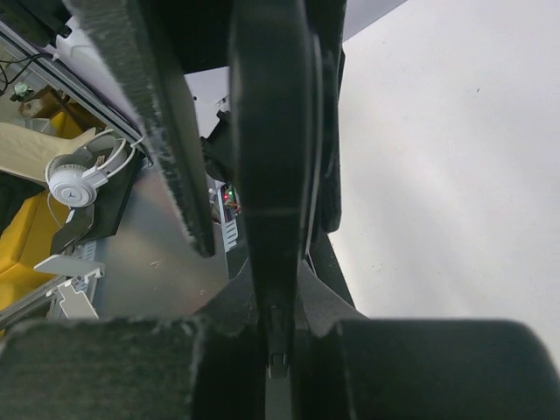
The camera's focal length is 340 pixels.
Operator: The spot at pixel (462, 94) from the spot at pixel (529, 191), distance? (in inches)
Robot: 7.0 in or so.
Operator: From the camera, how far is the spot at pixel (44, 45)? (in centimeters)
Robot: Around 37.8 cm.
